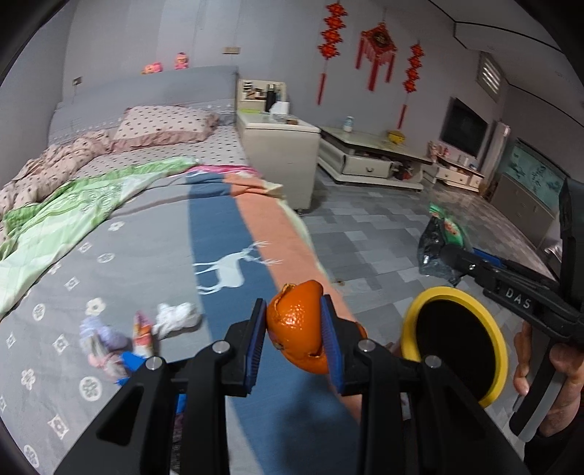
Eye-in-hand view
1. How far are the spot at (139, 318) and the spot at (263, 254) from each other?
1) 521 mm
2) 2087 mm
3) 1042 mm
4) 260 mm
4
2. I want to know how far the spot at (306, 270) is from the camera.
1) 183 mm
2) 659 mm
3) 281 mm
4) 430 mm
4
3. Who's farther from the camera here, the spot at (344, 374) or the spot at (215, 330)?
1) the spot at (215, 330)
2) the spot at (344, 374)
1
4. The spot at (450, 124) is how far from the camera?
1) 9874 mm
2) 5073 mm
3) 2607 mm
3
